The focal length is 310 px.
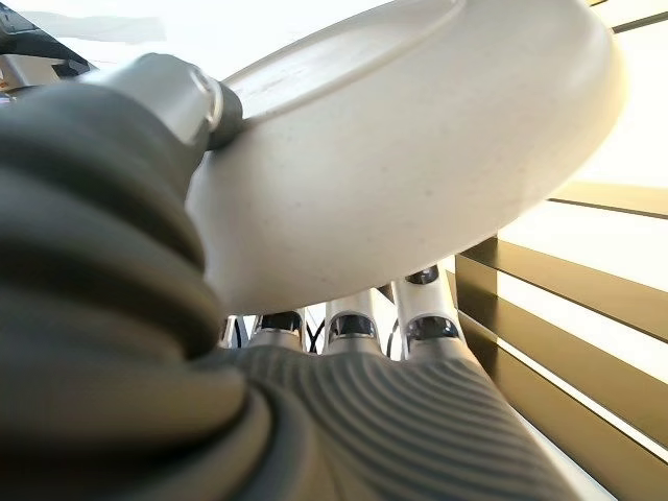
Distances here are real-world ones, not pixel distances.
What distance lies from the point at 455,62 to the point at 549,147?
3.3 cm

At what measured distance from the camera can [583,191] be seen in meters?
0.450

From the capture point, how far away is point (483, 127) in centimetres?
7.7

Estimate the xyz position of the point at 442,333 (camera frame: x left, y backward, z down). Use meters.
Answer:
(-0.038, -0.087, 0.023)

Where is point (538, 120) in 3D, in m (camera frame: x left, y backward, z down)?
(-0.058, -0.077, -0.033)

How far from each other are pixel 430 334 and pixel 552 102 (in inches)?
2.64

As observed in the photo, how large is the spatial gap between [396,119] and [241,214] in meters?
0.050

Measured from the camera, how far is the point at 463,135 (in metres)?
0.078

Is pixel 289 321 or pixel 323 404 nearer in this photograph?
pixel 323 404

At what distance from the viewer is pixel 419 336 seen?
3.44 inches

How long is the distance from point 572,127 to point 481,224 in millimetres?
33

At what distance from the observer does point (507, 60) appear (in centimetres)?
7.8

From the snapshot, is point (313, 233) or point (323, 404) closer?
point (323, 404)

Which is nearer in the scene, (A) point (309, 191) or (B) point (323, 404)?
(B) point (323, 404)

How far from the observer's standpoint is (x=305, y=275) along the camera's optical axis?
0.087 metres

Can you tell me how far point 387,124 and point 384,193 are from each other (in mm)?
18

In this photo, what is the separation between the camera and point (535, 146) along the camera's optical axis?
0.077 metres

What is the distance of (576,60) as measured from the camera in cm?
7.7

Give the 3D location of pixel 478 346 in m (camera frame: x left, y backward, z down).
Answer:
(-0.442, -0.790, 0.244)

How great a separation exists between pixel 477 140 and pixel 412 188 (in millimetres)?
20

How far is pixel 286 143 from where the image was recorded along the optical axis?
9.0 cm
